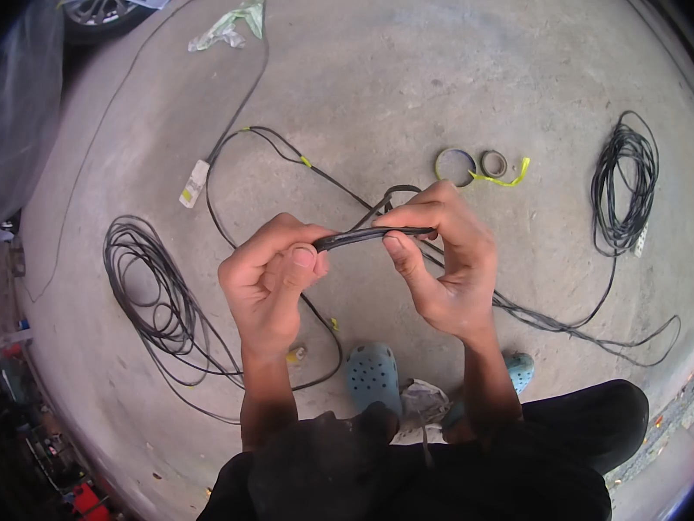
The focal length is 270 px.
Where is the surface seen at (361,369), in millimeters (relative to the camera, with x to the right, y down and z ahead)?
(30, 226, 523)

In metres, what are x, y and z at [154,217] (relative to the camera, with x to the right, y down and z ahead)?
(-0.527, -0.122, 0.591)

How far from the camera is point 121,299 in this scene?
644 millimetres

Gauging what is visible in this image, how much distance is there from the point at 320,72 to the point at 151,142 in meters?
0.519

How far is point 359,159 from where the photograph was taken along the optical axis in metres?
0.494

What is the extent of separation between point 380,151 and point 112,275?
884 mm

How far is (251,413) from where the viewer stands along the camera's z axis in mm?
292

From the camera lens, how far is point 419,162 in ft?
1.564

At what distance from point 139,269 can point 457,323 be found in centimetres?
80.4

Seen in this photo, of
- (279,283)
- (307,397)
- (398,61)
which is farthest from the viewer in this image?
(307,397)

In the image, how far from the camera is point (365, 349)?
51.5 cm

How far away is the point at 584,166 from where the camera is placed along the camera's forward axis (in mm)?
395

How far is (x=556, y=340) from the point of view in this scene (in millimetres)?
489

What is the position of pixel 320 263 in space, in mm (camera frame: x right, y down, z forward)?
(-19, 2, 189)

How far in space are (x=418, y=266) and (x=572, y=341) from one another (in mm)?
640

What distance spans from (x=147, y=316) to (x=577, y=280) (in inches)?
45.79

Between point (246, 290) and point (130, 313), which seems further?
point (130, 313)

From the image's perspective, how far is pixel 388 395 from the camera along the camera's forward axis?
509 millimetres

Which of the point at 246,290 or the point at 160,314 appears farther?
the point at 160,314

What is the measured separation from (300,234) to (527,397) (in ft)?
2.409

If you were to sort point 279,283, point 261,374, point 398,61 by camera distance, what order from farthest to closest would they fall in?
point 398,61 > point 261,374 > point 279,283

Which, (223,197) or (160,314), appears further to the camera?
(160,314)

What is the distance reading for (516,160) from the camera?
43.6cm
